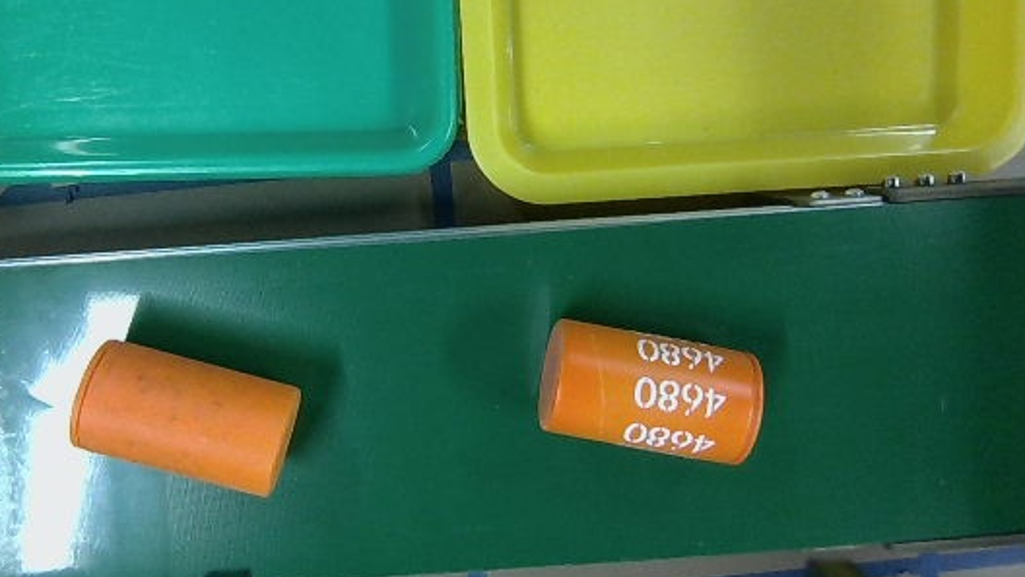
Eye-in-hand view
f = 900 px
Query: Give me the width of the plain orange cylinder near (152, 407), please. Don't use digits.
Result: five centimetres
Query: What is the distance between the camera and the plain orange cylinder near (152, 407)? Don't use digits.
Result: thirty-seven centimetres
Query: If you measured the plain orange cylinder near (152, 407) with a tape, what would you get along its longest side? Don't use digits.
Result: nine centimetres
